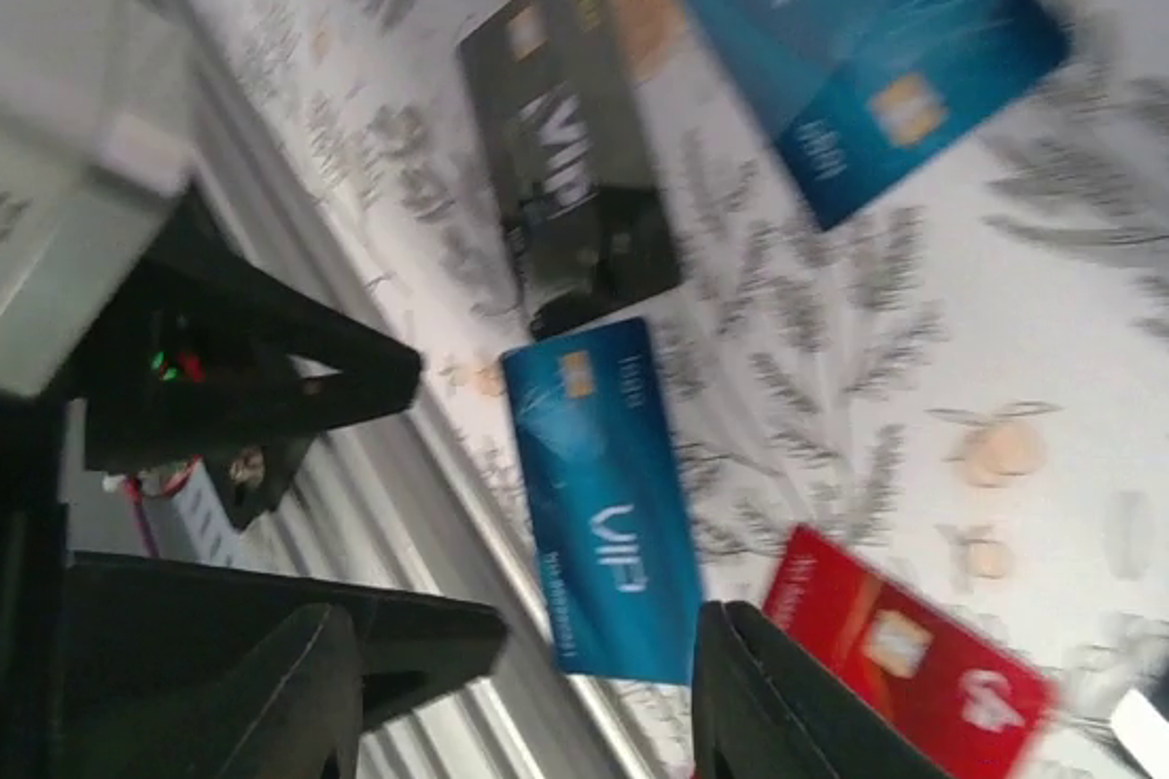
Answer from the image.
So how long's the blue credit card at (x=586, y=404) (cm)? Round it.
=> approximately 8 cm
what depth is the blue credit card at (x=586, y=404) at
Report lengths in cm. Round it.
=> approximately 22 cm
